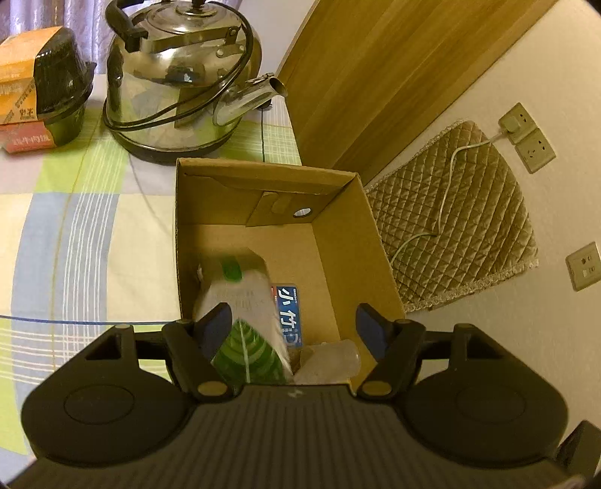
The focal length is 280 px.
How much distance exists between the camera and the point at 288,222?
16.20 inches

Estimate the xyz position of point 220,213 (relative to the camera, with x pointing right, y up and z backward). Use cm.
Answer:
(-9.2, 3.4, -33.8)

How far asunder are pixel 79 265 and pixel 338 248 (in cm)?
33.9

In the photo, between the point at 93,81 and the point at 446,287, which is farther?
the point at 446,287

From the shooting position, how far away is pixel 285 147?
484mm

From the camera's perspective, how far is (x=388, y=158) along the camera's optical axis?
34.47 inches

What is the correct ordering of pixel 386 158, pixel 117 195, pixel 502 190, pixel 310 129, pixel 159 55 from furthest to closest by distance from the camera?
1. pixel 386 158
2. pixel 310 129
3. pixel 502 190
4. pixel 117 195
5. pixel 159 55

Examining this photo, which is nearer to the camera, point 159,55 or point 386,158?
point 159,55

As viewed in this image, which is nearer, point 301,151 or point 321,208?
point 321,208

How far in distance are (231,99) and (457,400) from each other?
0.336m

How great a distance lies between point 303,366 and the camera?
306 mm

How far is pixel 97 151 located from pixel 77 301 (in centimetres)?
22.3

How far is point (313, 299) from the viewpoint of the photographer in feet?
1.252

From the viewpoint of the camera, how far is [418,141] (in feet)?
2.562

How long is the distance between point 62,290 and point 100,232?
91mm

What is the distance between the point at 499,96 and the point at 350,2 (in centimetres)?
46.1

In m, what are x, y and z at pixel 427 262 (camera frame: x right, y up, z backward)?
(0.348, -0.057, -0.676)

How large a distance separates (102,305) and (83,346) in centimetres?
5.5

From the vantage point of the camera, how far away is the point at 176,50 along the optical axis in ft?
0.767

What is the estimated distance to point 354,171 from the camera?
911 mm

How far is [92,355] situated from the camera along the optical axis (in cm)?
6.6

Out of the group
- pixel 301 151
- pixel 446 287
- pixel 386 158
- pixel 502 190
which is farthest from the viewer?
pixel 386 158

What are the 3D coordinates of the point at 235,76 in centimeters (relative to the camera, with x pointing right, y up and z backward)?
(-6.8, 18.7, -27.6)
